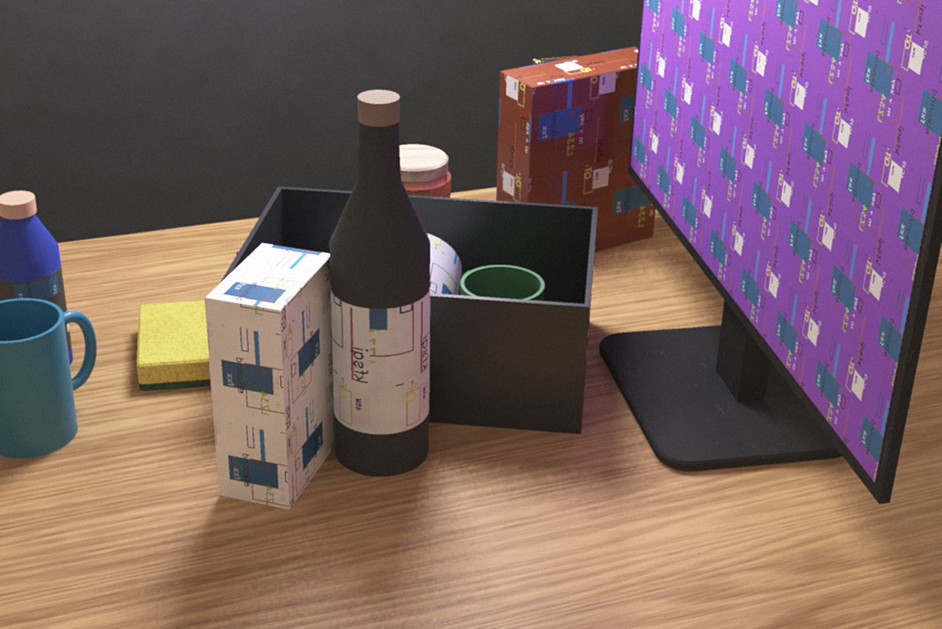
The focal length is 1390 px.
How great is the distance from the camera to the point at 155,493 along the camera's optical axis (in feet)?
3.517

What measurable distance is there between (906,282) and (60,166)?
118.0 centimetres

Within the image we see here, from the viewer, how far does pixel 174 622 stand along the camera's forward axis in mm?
941

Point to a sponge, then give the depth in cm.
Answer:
(172,346), 122.0 cm

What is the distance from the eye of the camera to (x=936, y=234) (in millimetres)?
830

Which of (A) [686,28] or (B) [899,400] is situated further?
(A) [686,28]

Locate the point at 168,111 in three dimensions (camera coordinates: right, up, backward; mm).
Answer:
(-380, 255, -1749)

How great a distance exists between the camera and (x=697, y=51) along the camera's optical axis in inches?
47.27

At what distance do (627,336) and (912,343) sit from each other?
0.445 meters

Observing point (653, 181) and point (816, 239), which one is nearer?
point (816, 239)

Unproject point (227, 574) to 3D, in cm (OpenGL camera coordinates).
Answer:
(-17.4, -18.5, -98.8)

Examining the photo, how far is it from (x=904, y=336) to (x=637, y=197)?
0.626 metres

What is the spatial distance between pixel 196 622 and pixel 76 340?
0.424 m

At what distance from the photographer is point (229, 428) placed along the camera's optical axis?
1.038 m

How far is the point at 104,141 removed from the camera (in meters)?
1.737

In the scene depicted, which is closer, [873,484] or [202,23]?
[873,484]

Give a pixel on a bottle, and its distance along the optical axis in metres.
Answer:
(380, 307), 1.028 metres

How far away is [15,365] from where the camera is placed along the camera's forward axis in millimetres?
1071

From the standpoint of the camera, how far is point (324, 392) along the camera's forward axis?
3.582 ft
